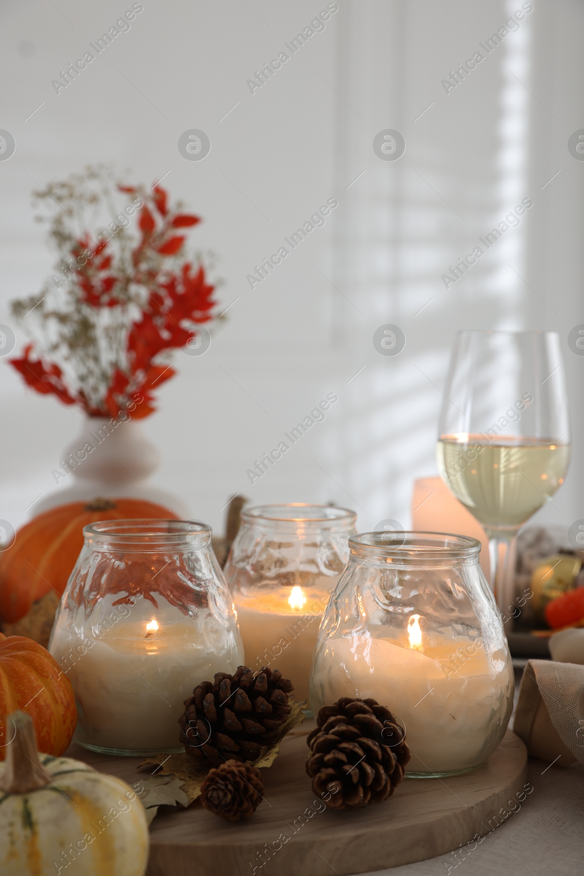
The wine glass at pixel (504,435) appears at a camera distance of 71.9cm.
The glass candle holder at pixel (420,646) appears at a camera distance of 56.8cm.
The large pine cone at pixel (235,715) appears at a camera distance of 55.6cm.
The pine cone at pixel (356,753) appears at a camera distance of 52.1cm.
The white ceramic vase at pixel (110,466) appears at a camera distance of 82.7cm.
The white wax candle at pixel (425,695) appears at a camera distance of 55.6cm.
